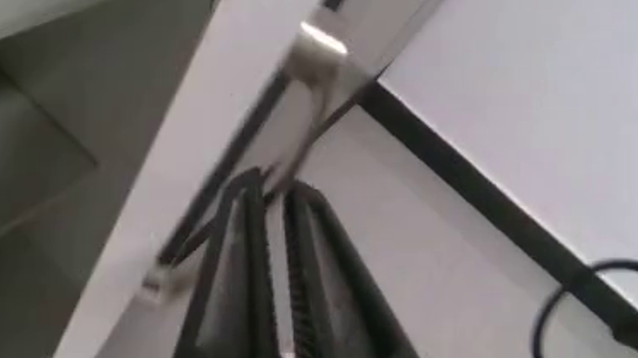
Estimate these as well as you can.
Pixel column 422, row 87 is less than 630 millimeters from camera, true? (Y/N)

N

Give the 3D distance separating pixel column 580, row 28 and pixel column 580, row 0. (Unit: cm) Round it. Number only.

5

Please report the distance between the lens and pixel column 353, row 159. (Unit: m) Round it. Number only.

1.20

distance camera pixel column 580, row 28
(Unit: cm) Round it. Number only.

120

